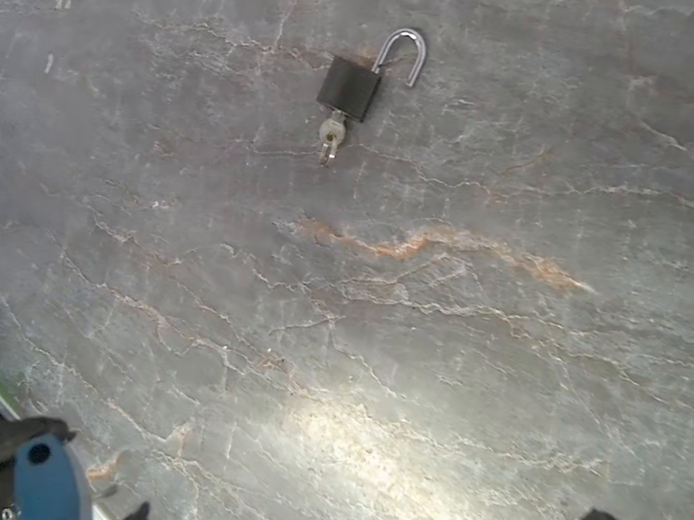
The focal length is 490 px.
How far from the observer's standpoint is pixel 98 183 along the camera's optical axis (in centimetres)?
38.5

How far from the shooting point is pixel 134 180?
371 mm

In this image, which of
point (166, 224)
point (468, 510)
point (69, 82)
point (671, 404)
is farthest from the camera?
point (69, 82)

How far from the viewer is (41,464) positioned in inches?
4.49

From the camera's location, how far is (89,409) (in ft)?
1.235

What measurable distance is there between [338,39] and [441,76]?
7.4 centimetres

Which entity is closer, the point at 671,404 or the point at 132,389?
the point at 671,404

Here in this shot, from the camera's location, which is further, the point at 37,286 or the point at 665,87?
the point at 37,286

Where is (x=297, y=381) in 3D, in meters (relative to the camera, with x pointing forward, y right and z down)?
(0.312, -0.031, 0.072)

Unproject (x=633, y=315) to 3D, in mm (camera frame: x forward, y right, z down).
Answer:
(243, 145, 26)

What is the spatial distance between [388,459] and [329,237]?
12.9 centimetres

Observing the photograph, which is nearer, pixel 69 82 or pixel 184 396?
pixel 184 396

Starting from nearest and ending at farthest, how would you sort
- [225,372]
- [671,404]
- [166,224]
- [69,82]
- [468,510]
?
[671,404] < [468,510] < [225,372] < [166,224] < [69,82]

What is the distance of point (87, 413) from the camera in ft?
1.236

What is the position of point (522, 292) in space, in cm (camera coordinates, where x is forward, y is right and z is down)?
(26.3, 9.6, 1.7)

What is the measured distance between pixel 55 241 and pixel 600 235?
0.393 metres

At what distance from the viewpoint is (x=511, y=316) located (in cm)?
26.5

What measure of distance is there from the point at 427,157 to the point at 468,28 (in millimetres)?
73

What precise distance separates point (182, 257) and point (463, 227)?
0.644 feet

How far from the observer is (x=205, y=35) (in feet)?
1.161

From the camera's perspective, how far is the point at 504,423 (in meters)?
0.263

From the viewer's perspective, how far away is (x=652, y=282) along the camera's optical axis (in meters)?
0.240

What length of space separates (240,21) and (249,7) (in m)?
0.011
